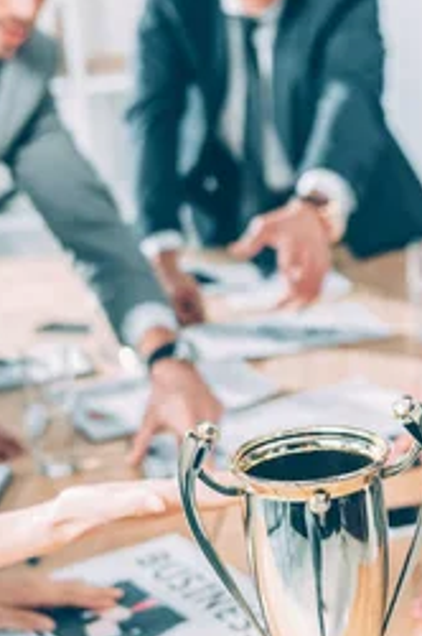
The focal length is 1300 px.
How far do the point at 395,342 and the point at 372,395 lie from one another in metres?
0.28

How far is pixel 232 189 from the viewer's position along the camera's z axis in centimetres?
305

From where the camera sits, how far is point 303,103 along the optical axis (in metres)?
3.01

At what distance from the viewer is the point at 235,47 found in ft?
9.93

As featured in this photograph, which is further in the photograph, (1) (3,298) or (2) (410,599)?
(1) (3,298)

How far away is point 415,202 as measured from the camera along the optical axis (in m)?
2.89

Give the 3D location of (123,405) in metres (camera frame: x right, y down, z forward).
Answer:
(-0.12, 0.12, 1.80)

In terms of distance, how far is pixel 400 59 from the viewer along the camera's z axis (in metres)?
4.62

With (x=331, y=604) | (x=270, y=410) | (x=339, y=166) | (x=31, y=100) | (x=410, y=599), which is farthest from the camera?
(x=339, y=166)

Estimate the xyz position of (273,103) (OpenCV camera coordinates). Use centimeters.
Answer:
(15, -50, 303)

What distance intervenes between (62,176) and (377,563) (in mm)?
1544

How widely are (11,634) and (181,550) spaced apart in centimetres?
22

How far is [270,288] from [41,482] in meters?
0.92

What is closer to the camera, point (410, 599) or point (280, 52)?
point (410, 599)

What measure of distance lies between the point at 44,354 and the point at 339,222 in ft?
3.07

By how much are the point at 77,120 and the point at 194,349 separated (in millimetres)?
2672

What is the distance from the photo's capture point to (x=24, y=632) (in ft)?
3.85

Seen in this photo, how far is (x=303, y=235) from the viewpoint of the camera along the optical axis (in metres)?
2.25

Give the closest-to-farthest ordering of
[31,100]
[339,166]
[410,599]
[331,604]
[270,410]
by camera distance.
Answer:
[331,604], [410,599], [270,410], [31,100], [339,166]

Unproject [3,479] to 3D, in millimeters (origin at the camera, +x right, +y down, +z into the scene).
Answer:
(-249, 195, 1568)

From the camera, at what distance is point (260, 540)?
0.75 metres

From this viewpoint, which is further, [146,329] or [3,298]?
[3,298]

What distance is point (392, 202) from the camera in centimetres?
278
